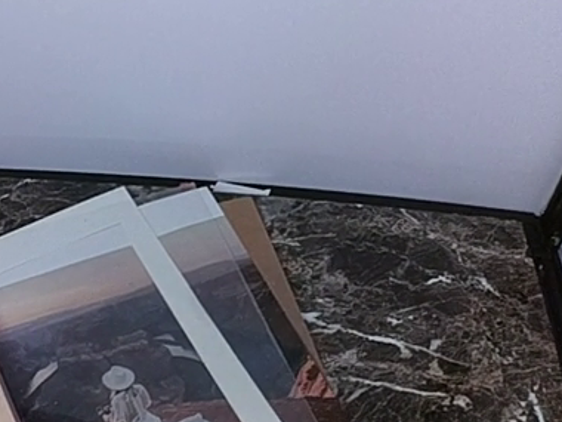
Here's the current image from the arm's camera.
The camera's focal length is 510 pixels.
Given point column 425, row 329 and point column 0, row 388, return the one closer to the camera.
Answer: point column 0, row 388
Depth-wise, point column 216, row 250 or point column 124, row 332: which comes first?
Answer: point column 124, row 332
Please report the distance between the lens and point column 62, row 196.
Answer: 20.2 inches
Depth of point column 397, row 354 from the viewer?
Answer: 15.8 inches
